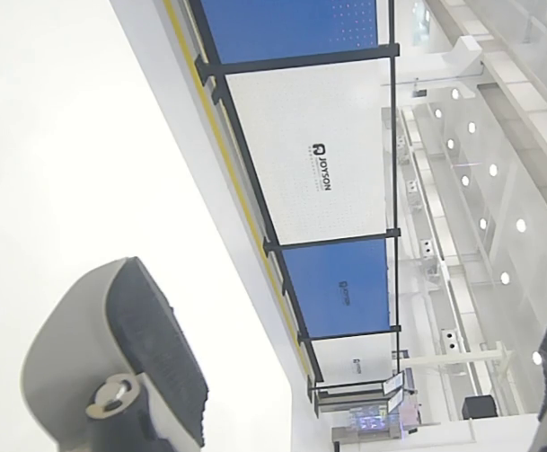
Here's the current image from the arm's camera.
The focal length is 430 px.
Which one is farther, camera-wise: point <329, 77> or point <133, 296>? point <329, 77>
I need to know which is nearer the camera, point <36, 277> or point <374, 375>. point <36, 277>
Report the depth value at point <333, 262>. 2.84 meters
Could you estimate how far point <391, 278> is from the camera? 2.89 meters
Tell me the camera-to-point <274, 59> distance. 2.27 meters
